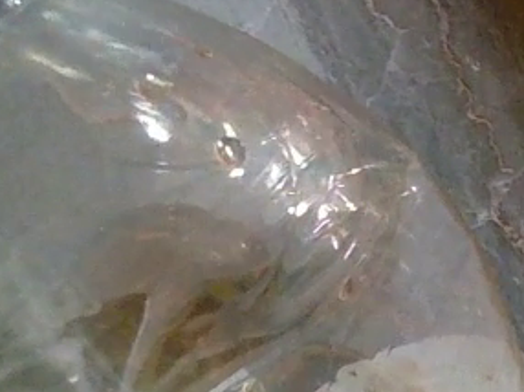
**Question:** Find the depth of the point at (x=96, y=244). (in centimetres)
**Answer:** Depth: 10.6 centimetres.

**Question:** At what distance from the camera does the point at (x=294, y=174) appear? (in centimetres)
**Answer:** Its depth is about 11.1 centimetres.

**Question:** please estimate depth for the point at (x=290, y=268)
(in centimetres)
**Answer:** About 10.8 centimetres.

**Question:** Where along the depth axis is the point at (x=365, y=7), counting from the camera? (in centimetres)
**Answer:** About 11.6 centimetres from the camera.

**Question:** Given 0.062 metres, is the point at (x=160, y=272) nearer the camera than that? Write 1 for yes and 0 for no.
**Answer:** 0

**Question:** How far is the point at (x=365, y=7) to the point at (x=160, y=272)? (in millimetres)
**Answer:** I get 53 millimetres.

